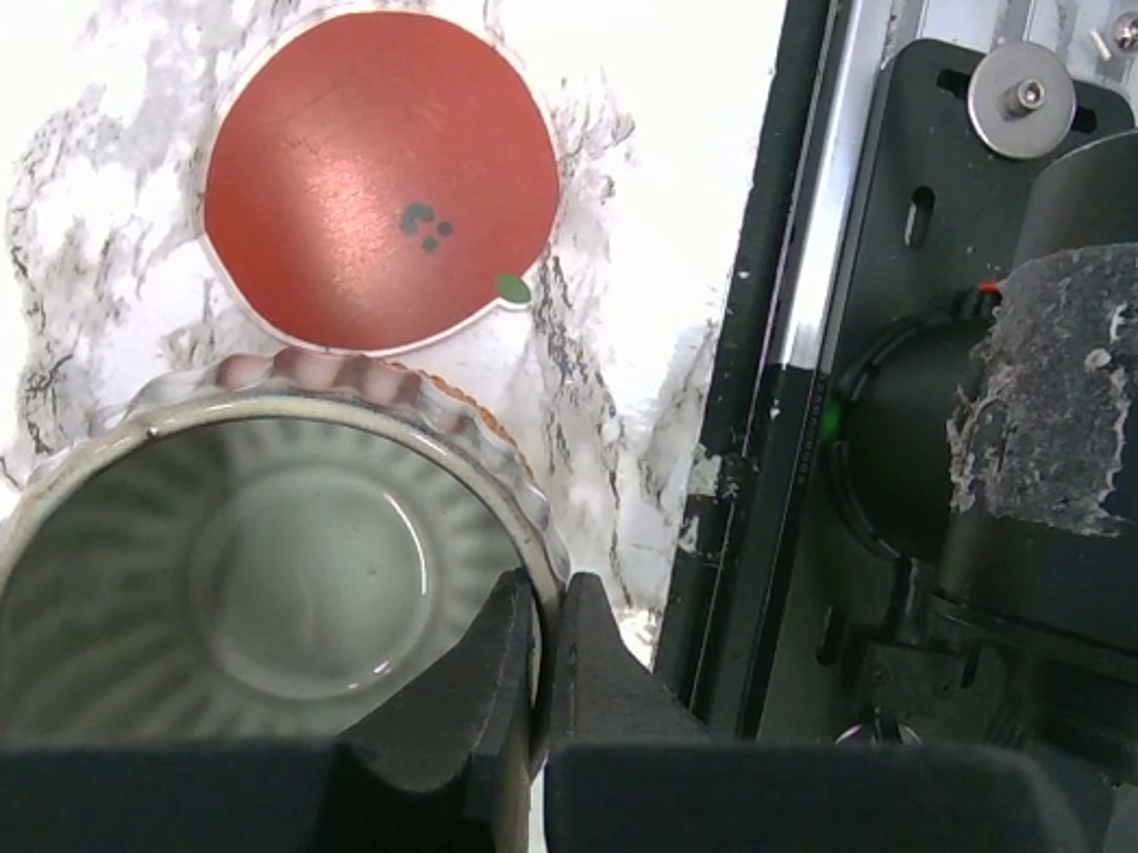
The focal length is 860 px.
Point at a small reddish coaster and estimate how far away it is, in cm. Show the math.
Location: (384, 190)
Edge pixels: (214, 251), (537, 111)
Size in the image = sqrt((537 - 214)^2 + (251 - 111)^2) = 352 px
Actual size ≈ 8.6 cm
Distance from the camera = focal length * actual size / size in the image = 860 * 8.6 / 352 = 21.0 cm
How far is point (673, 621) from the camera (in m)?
0.229
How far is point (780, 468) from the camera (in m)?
0.227
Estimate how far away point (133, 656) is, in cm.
14.7
